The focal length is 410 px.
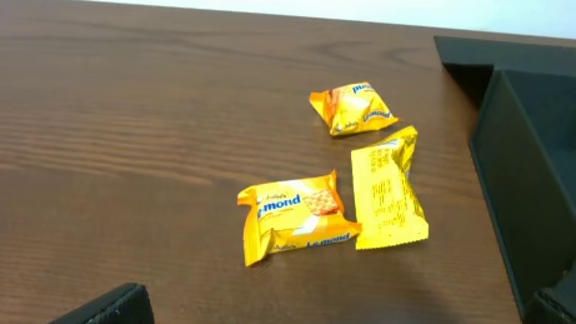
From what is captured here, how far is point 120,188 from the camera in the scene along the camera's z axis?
0.337m

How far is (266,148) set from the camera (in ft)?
1.216

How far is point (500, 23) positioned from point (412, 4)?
5.30 inches

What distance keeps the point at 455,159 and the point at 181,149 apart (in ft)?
0.804

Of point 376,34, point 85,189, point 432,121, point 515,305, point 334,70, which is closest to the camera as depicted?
point 515,305

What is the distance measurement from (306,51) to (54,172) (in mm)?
304

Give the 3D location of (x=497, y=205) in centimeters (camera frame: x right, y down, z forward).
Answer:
(16.2, 3.4, 29.6)

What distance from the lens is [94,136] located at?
388mm

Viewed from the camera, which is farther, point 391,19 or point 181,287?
point 391,19

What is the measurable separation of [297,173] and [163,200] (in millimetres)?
108

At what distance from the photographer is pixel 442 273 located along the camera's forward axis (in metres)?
0.267

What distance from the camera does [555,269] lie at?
20.9 cm

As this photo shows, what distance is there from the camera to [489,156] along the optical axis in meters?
0.323

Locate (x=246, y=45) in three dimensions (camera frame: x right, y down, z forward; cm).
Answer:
(-5.1, -14.7, 52.3)

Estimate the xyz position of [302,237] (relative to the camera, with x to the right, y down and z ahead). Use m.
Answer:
(0.011, 0.051, 0.276)

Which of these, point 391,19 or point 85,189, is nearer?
point 85,189

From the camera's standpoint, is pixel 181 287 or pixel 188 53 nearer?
pixel 181 287

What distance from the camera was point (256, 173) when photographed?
1.137 feet

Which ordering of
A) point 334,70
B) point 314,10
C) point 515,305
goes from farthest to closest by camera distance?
point 314,10 > point 334,70 > point 515,305

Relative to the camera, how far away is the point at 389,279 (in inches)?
10.44

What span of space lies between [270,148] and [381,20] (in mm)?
335

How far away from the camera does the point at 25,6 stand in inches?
24.22
